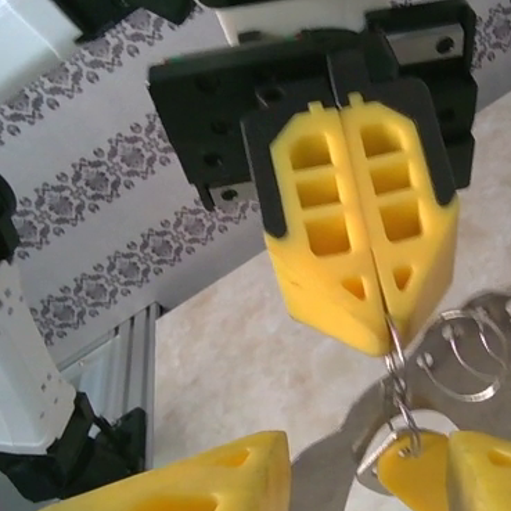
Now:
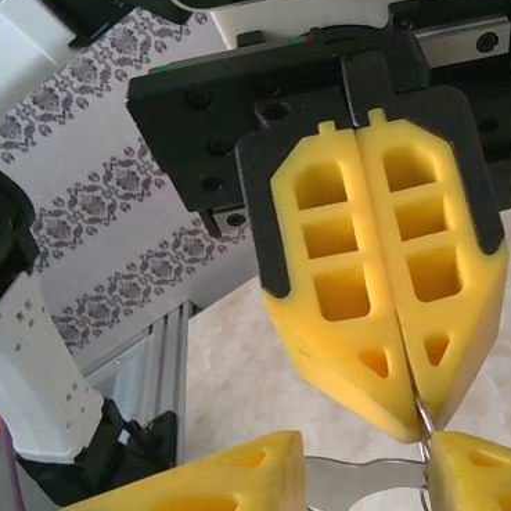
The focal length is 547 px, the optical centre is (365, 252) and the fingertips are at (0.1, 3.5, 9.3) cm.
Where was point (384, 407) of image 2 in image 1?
[362, 323]
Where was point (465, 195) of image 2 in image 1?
[426, 160]
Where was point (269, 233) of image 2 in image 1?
[269, 188]
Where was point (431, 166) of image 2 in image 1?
[398, 139]
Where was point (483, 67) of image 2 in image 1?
[442, 66]
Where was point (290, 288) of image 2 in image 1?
[286, 230]
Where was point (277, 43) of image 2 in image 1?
[274, 41]
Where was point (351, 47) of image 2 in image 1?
[334, 45]
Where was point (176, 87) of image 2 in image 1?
[190, 74]
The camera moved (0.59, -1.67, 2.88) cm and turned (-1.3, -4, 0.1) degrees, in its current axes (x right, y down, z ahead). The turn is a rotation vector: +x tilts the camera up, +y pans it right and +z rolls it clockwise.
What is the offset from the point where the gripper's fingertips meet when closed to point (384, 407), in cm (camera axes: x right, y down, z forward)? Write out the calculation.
Same point in image 1: (362, 323)
Lens distortion: small
Without the rotation = (362, 323) rotated by (1.3, 4, -0.1) degrees = (400, 311)
Parallax in y = 311 − 407 = -96 px
Pixels from centre = 311 − 252 = 59 px
Depth = (focal length × move down − pixels from centre × move ahead) ÷ parallax = (547 × (-1.67) − 59 × 2.88) ÷ (-96) = (-913.49 − 169.92) ÷ (-96) = -1083.41 ÷ (-96) = 11.3 cm
Right of the camera = (x − centre x) × depth ÷ focal length = (384 − 365) × 11.3 ÷ 547 = 0.4 cm
Down from the camera = (y − centre y) × depth ÷ focal length = (407 − 252) × 11.3 ÷ 547 = 3.2 cm
From the fingertips = (right, down, depth) − fingertips = (0.4, 3.2, 11.3) − (0.1, 3.5, 9.3) = (0.3, -0.3, 2.0) cm
Would the fingertips close on that exact spot? no
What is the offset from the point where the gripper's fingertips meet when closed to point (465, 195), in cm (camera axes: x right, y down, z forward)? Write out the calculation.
Same point in image 1: (426, 160)
Lens distortion: small
Without the rotation = (426, 160) rotated by (1.3, 4, -0.1) degrees = (465, 146)
Parallax in y = 146 − 195 = -49 px
Pixels from centre = 146 − 252 = -106 px
Depth = (focal length × move down − pixels from centre × move ahead) ÷ parallax = (547 × (-1.67) − (-106) × 2.88) ÷ (-49) = (-913.49 − (-305.28)) ÷ (-49) = -608.21 ÷ (-49) = 12.4 cm
Right of the camera = (x − centre x) × depth ÷ focal length = (465 − 365) × 12.4 ÷ 547 = 2.3 cm
Down from the camera = (y − centre y) × depth ÷ focal length = (195 − 252) × 12.4 ÷ 547 = -1.3 cm
From the fingertips = (right, down, depth) − fingertips = (2.3, -1.3, 12.4) − (0.1, 3.5, 9.3) = (2.2, -4.8, 3.1) cm
Would the fingertips close on that exact spot? no
